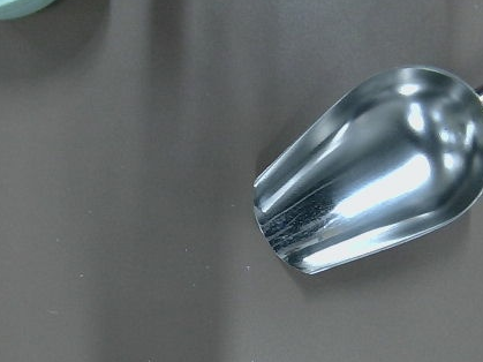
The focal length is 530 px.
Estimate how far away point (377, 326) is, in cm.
34.5
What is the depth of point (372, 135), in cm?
32.0
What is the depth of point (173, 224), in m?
0.359
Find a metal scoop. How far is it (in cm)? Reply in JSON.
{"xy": [397, 159], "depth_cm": 32.0}
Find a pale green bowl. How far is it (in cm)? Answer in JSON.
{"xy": [15, 1], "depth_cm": 31.9}
